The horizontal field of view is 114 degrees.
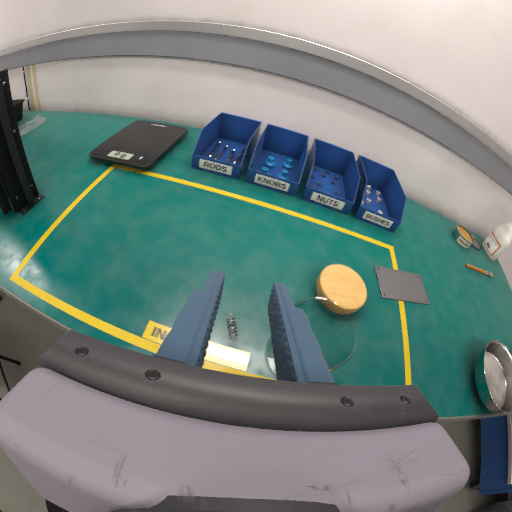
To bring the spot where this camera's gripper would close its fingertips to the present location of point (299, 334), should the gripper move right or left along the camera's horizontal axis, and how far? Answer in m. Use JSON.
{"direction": "right", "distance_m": 0.030}

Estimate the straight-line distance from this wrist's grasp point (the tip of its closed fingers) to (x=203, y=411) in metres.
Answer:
0.151

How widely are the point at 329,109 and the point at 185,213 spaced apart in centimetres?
44.1

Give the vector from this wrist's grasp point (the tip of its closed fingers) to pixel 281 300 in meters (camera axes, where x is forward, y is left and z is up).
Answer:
(-0.037, -0.024, -0.002)

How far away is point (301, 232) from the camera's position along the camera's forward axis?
45.2cm

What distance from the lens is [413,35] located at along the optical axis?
351 mm

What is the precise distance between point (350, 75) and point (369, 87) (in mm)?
54

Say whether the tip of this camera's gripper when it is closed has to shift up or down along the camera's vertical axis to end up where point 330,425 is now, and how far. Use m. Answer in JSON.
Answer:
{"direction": "down", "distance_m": 0.018}

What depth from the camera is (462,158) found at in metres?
0.527

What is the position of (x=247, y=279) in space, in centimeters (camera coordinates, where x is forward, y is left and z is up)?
(36.4, 1.2, -3.3)

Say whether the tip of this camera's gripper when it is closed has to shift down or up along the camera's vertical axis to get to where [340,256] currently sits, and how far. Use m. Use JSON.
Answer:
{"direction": "up", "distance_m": 0.027}

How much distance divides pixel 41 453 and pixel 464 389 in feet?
1.723

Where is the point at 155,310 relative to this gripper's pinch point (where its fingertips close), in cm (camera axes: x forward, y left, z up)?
(9.7, 11.9, -4.1)

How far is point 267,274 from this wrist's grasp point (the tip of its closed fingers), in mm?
173

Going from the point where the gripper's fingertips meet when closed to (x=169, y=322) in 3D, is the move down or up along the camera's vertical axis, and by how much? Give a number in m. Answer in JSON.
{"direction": "down", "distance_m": 0.054}

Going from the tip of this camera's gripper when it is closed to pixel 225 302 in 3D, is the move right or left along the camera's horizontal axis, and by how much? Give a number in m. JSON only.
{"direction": "left", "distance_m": 0.033}

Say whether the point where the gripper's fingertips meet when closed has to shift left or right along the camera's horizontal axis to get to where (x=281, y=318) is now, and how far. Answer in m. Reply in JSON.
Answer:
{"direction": "right", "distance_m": 0.022}

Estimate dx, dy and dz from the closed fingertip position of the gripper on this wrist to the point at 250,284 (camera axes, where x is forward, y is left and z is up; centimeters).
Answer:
(15.4, 0.0, -1.2)

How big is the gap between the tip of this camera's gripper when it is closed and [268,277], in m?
0.170

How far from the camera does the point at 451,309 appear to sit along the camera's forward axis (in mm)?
413
